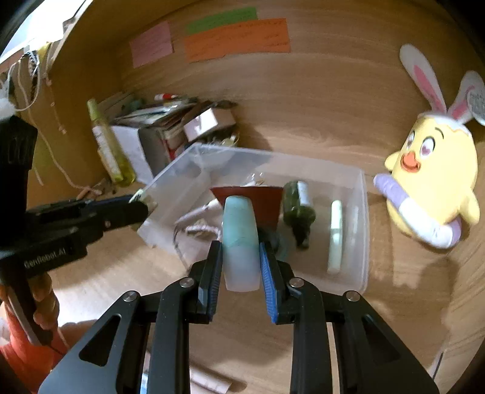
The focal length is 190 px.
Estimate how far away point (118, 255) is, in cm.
24.1
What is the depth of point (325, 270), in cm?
19.1
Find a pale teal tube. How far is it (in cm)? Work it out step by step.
Location: (241, 264)
Endpoints: (222, 244), (258, 242)
Span in pixels = sqrt((258 - 222)^2 + (244 - 242)^2) = 36 px
Actual span ≈ 2.3 cm
Depth = focal length * actual span / span in pixels = 190 * 2.3 / 36 = 12.1 cm
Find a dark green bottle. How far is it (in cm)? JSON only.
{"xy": [299, 212], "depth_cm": 20.9}
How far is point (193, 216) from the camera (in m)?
0.266
